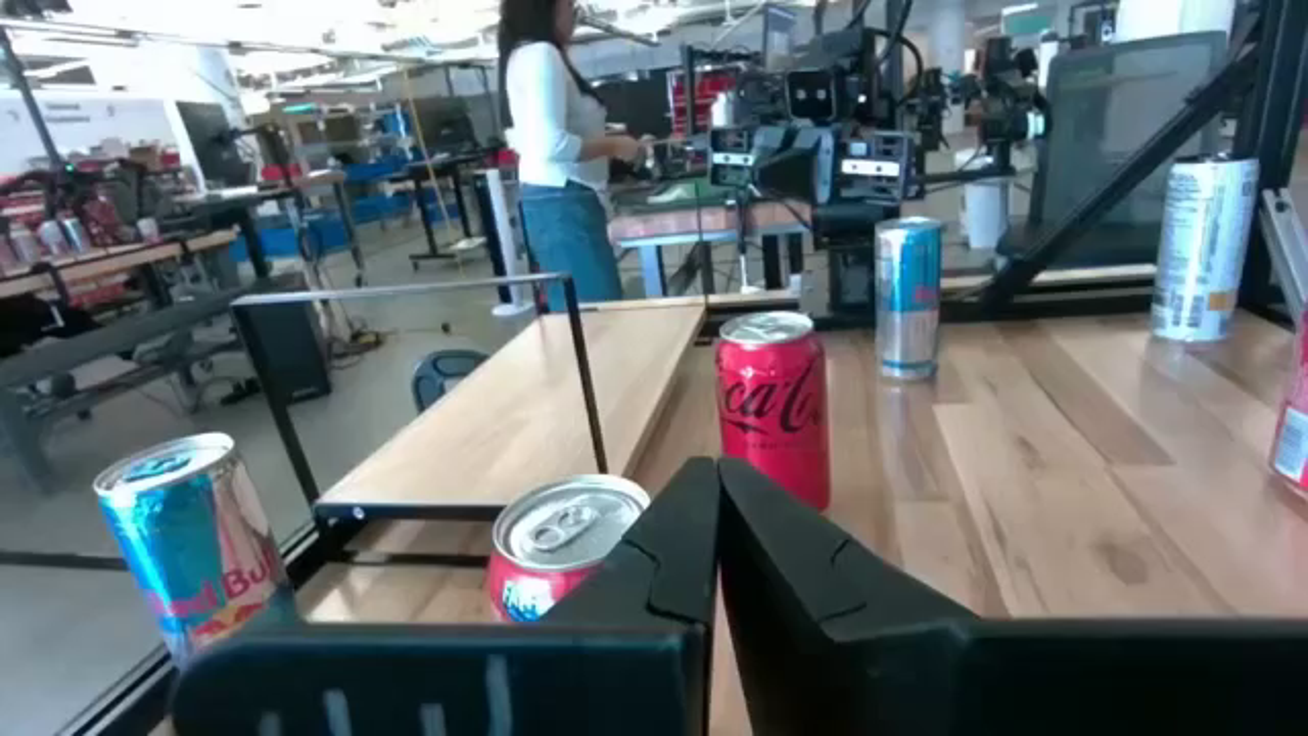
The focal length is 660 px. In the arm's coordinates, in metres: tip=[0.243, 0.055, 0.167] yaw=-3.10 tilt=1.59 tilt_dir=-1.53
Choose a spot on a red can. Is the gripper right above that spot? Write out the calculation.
Red can: pixel (769, 348)
Going straight down, the gripper lands: below the picture
Error right in the picture: about 0.041 m
Error up in the picture: about 0.251 m
Picture right, in the arm's axes = (cos(yaw), sin(yaw)) = (cos(-3.10), sin(-3.10)) = (-0.999, -0.042)
Picture up, in the arm's axes = (-sin(yaw), cos(yaw)) = (0.042, -0.999)
Move = error right * picture right + error up * picture up = 0.041 * (-0.999, -0.042) + 0.251 * (0.042, -0.999) = (-0.030, -0.252) m
Goal = tip + move = (0.243, 0.055) + (-0.030, -0.252) = (0.213, -0.197) m
Length of the move = sqrt((-0.030)^2 + (-0.252)^2) = 0.254 m
Lined up (within 0.02 m)? 0.254 >= 0.02, so no
